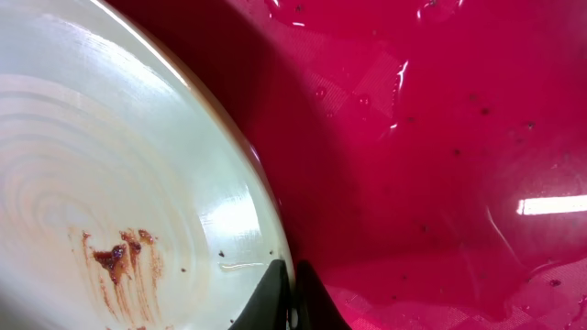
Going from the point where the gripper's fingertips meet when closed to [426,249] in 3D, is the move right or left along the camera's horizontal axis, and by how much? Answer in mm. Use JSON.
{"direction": "right", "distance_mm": 41}

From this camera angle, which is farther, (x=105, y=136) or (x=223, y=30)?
(x=105, y=136)

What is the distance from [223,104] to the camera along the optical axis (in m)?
0.082

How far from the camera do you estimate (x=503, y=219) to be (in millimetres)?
79

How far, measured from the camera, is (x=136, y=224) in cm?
10.8

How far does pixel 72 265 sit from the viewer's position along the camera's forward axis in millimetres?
127

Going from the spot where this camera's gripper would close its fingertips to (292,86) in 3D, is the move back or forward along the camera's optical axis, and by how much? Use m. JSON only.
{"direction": "back", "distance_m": 0.019}

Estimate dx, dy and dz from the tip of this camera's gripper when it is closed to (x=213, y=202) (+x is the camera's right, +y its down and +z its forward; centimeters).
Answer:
(-2.5, -2.3, 0.0)

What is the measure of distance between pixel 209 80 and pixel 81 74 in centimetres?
4.1

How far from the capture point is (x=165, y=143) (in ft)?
0.297

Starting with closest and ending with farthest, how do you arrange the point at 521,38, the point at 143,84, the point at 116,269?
the point at 521,38 → the point at 143,84 → the point at 116,269

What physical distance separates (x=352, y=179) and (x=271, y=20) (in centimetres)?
4.6

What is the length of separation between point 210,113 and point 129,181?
42mm

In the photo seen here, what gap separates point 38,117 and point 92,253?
0.187ft

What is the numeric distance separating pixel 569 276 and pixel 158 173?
12.4 cm

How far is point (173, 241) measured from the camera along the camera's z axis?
0.107 metres

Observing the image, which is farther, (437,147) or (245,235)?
(245,235)

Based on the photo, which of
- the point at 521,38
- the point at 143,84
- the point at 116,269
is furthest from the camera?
the point at 116,269

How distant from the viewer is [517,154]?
0.072 metres

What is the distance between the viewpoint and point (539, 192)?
0.074 metres

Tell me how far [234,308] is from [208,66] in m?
0.088

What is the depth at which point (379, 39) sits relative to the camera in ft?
0.221

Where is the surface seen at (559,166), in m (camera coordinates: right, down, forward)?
(0.064, 0.001, 0.071)

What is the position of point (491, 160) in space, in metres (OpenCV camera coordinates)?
(0.050, -0.001, 0.074)

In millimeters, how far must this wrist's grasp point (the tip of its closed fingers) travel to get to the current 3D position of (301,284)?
21

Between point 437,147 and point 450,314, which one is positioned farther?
point 450,314

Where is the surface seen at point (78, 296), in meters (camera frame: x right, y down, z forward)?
(-0.098, 0.061, 0.135)
